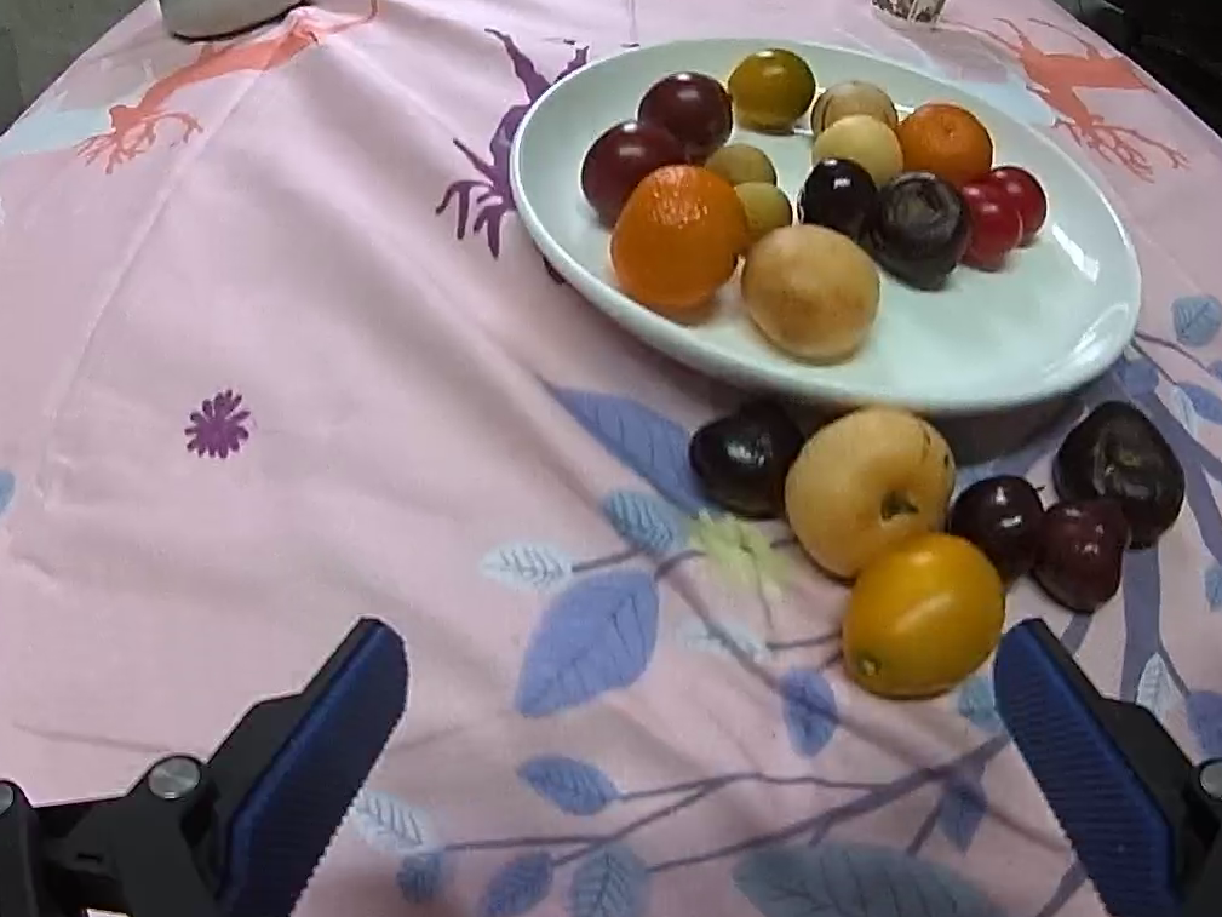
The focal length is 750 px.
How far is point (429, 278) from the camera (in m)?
0.25
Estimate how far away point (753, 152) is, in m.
0.28
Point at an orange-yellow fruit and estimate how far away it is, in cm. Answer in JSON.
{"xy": [923, 614], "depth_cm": 16.0}
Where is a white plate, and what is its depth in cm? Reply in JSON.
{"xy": [1062, 324], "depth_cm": 26.6}
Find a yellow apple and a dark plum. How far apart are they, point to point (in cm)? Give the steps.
Yellow apple: pixel (868, 487), depth ~ 18.1 cm
Dark plum: pixel (923, 229), depth ~ 26.2 cm
Gap in the image plane ~ 9.6 cm
Depth gap = 26.2 - 18.1 = 8.1 cm
Total distance = sqrt(gap in the image plane**2 + depth gap**2) = sqrt(9.6**2 + 8.1**2) = 12.6 cm
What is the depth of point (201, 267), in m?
0.25
